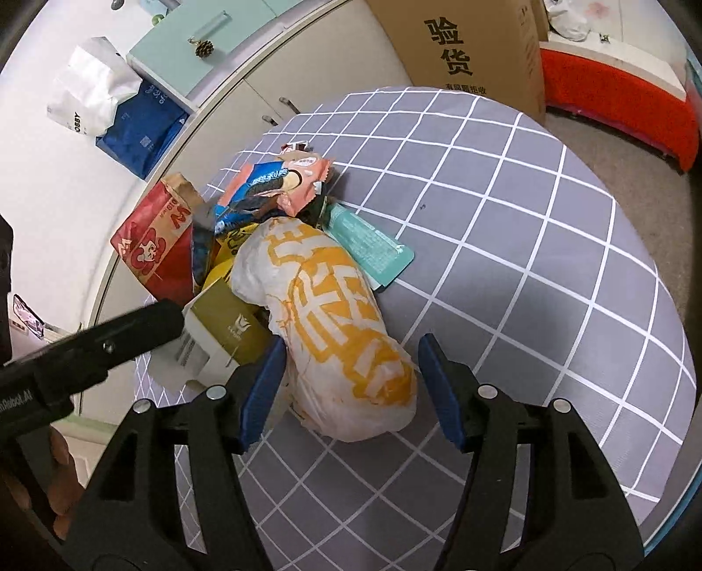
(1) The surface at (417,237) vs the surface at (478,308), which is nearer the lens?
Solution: The surface at (478,308), it seems.
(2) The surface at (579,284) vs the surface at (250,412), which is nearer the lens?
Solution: The surface at (250,412), it seems.
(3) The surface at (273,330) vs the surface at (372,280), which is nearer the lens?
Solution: The surface at (273,330), it seems.
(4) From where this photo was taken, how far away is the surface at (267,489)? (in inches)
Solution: Its depth is about 5.0 inches.
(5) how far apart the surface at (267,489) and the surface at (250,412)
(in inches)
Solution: 4.8 inches or so.
